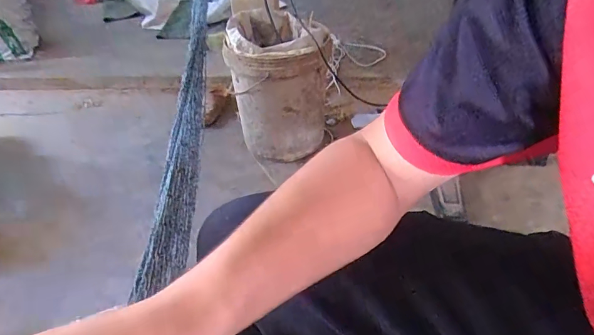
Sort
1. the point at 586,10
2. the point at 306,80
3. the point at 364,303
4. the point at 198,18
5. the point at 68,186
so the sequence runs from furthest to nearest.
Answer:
the point at 68,186 > the point at 306,80 > the point at 198,18 > the point at 364,303 > the point at 586,10

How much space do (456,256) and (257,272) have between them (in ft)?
0.84

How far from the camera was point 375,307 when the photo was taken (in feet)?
1.20

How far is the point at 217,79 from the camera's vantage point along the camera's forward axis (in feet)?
5.38

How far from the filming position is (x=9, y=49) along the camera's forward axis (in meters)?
2.01

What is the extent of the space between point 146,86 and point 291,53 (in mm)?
991

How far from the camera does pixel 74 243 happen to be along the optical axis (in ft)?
3.79

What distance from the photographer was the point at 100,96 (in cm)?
178.7

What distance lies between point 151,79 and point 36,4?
3.363 ft

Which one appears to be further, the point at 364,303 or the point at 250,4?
the point at 250,4

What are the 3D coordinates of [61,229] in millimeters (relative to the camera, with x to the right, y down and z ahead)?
(-647, 170, 1144)

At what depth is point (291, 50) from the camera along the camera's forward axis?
110.8cm

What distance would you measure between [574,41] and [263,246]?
0.638 ft

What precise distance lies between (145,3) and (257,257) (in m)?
2.36

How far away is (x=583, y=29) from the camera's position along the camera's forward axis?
20.7 centimetres

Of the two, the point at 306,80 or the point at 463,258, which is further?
the point at 306,80

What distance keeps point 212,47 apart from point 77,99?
627 millimetres

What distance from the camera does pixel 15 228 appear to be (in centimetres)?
122.5

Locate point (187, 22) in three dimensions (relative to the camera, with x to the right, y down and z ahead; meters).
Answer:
(-0.561, -0.736, 2.129)

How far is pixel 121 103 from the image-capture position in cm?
182.9

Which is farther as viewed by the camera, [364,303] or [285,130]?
[285,130]

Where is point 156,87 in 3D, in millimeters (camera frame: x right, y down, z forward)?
(-623, -355, 1855)

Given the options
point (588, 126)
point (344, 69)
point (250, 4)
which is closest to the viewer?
point (588, 126)
